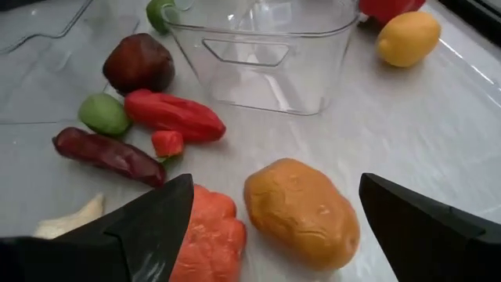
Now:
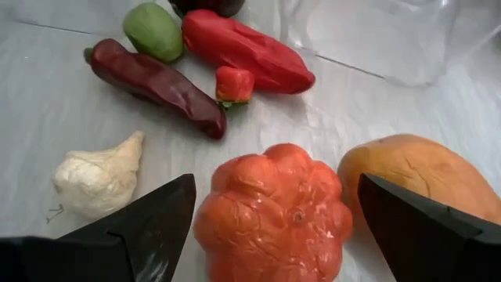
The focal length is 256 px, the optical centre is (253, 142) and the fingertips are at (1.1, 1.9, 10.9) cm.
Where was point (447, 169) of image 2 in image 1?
[297, 181]
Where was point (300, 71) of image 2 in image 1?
[213, 124]
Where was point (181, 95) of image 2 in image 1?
[125, 160]
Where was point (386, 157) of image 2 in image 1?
[262, 179]
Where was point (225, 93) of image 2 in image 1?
[160, 152]
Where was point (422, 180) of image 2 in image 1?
[281, 192]
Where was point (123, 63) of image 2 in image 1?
[79, 145]
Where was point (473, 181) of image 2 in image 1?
[316, 186]
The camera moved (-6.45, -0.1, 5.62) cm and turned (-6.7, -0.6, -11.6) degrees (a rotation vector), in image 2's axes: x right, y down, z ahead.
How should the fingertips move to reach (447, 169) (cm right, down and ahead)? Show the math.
In image 1: (297, 181)
Lens distortion: small
With the camera's turn undone = (297, 181) rotated by (6.7, 0.6, 11.6) degrees = (294, 159)
Parallax in x = 294 - 447 = -153 px
Pixels from centre = 294 - 253 = 41 px
Depth = (focal length × move right - pixels from centre × move ahead) / parallax = (256 × (-6.45) - 41 × 5.62) / (-153) = (-1651.2 - 230.42) / (-153) = -1881.62 / (-153) = 12.3 cm
Right of the camera ≈ 9.5 cm
Down from the camera ≈ 1.3 cm
From the fingertips = (right, down, depth) - fingertips = (9.5, 1.3, 12.3) - (1.1, 1.9, 10.9) = (8.4, -0.6, 1.4) cm
Between the fingers? no
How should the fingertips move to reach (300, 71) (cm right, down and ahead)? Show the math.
In image 1: (213, 124)
Lens distortion: small
With the camera's turn undone = (213, 124) rotated by (6.7, 0.6, 11.6) degrees = (223, 86)
Parallax in x = 223 - 300 = -77 px
Pixels from centre = 223 - 253 = -30 px
Depth = (focal length × move right - pixels from centre × move ahead) / parallax = (256 × (-6.45) - (-30) × 5.62) / (-77) = (-1651.2 - (-168.6)) / (-77) = -1482.6 / (-77) = 19.3 cm
Right of the camera = (x - centre x) × depth / focal length = (300 - 253) × 19.3 / 256 = 3.5 cm
Down from the camera = (y - centre y) × depth / focal length = (71 - 142) × 19.3 / 256 = -5.4 cm
From the fingertips = (right, down, depth) - fingertips = (3.5, -5.4, 19.3) - (1.1, 1.9, 10.9) = (2.4, -7.3, 8.4) cm
Between the fingers? no
